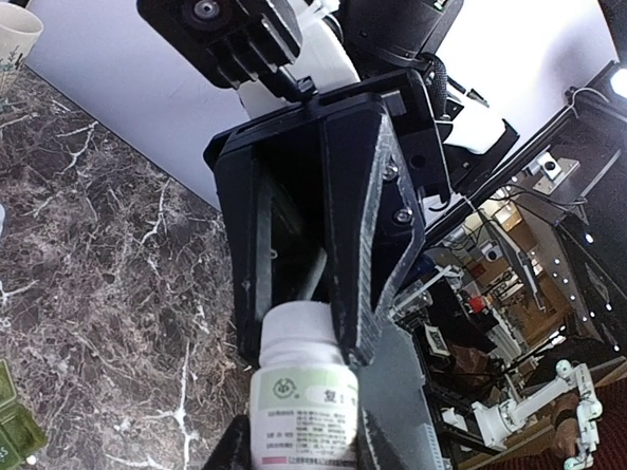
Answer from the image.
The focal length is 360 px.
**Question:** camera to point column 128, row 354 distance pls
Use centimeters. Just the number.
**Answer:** 33.6

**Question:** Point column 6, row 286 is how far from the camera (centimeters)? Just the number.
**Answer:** 26.2

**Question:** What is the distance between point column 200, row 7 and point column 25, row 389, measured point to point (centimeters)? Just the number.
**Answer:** 32.1

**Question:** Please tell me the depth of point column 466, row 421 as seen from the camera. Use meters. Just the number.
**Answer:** 0.858

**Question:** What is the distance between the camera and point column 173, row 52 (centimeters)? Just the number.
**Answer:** 56.4

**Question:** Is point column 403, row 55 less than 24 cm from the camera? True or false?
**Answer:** True

